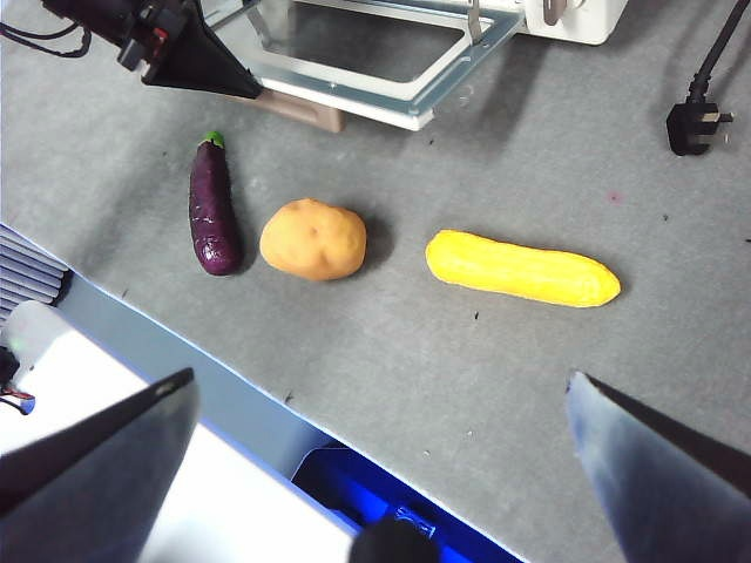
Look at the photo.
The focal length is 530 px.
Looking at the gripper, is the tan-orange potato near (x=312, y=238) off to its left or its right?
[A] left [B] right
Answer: A
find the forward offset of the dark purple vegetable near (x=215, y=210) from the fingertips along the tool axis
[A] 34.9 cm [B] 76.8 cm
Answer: A
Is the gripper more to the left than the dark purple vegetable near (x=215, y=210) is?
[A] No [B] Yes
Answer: A
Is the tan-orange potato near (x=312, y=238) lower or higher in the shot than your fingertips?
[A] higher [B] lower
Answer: A
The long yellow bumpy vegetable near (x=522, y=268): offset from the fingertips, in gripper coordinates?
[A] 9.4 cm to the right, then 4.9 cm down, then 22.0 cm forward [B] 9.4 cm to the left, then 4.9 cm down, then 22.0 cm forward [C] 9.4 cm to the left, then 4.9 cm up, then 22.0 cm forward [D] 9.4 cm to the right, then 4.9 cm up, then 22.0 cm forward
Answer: A
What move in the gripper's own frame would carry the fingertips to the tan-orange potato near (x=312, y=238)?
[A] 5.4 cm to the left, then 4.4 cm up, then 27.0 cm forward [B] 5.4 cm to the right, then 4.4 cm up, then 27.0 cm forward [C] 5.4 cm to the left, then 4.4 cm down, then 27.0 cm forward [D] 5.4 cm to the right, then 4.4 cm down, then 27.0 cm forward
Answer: C
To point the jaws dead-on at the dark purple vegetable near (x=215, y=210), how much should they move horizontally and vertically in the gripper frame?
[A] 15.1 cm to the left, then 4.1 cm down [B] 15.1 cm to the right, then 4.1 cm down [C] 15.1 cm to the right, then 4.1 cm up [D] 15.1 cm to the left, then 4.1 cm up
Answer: A
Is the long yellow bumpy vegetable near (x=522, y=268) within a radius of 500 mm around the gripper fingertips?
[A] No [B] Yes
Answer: B
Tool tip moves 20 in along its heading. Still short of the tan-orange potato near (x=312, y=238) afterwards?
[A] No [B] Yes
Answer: A
